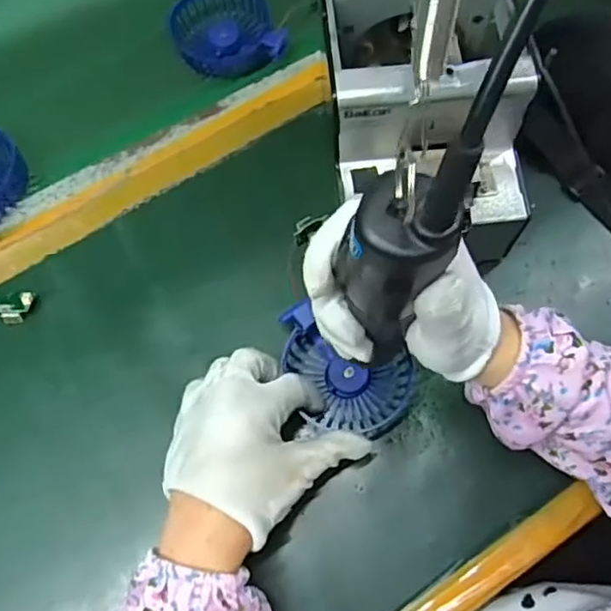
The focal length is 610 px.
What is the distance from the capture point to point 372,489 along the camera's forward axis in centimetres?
42.7

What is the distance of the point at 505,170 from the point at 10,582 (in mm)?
420

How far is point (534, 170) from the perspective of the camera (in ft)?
1.564

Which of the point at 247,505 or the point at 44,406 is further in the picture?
the point at 44,406

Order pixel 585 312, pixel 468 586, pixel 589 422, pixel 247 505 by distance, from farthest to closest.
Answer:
pixel 585 312
pixel 468 586
pixel 247 505
pixel 589 422

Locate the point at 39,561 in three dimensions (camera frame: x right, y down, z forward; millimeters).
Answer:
(-171, 165, 423)

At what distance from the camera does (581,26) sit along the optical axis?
0.422 meters

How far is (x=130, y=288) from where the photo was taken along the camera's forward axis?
1.587 feet

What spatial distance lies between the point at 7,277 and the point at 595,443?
0.428m

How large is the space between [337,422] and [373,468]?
0.040 metres

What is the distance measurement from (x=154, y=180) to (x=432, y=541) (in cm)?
34.5

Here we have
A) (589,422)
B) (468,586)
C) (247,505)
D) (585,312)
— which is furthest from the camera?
(585,312)

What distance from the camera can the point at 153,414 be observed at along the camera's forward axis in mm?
449

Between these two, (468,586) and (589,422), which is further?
(468,586)

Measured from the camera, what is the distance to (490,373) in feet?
1.040

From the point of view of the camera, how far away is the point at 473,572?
39.8cm

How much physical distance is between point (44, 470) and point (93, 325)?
10.5 cm

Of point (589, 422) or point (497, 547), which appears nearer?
point (589, 422)

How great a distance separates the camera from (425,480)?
42.1 cm

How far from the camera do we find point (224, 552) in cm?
35.4

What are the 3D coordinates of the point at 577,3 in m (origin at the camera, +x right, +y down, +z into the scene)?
(0.247, -0.273, 0.513)

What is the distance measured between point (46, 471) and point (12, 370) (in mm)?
80

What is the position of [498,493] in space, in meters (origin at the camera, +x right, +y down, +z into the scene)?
(0.131, 0.126, 0.406)
